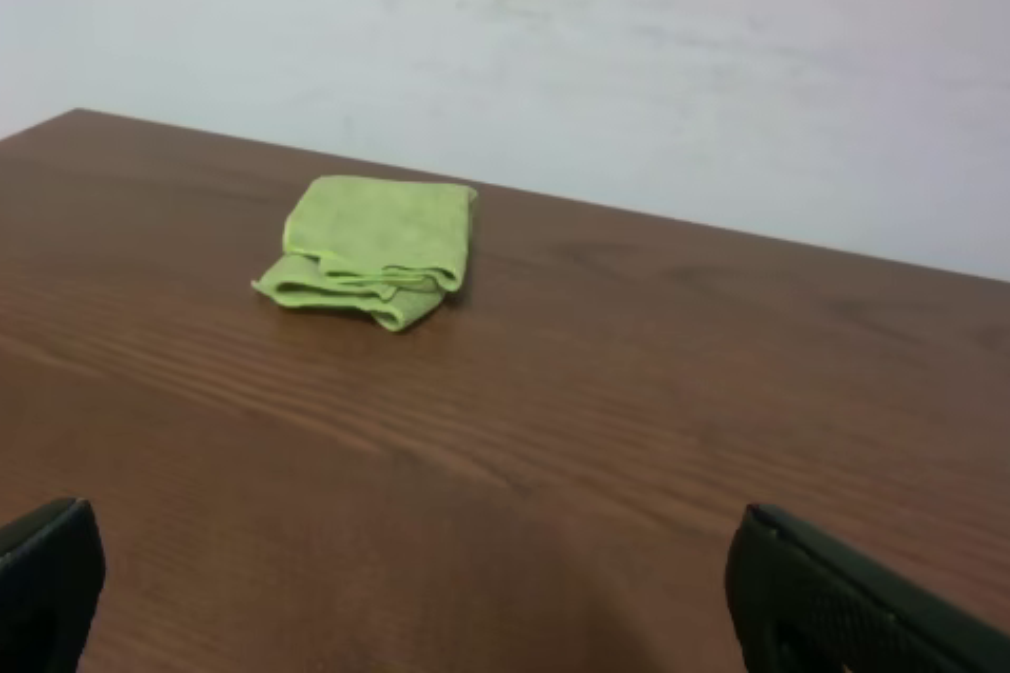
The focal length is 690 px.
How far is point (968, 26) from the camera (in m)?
0.501
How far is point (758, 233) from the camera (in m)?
0.610
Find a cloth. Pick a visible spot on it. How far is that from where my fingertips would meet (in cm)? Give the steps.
Where the fingertips would meet: pixel (401, 537), depth ≈ 9.5 cm
Cloth: pixel (367, 247), depth ≈ 44.7 cm
Ahead = object depth - fingertip depth = 44.7 - 9.5 = 35.2 cm
Right of the fingertips ≈ -2.5 cm
Down from the fingertips ≈ -6.4 cm
Straight-line distance = sqrt(ahead^2 + right^2 + down^2) = sqrt(35.2^2 + (-2.5)^2 + (-6.4)^2) = 35.9 cm
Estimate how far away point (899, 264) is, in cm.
55.9
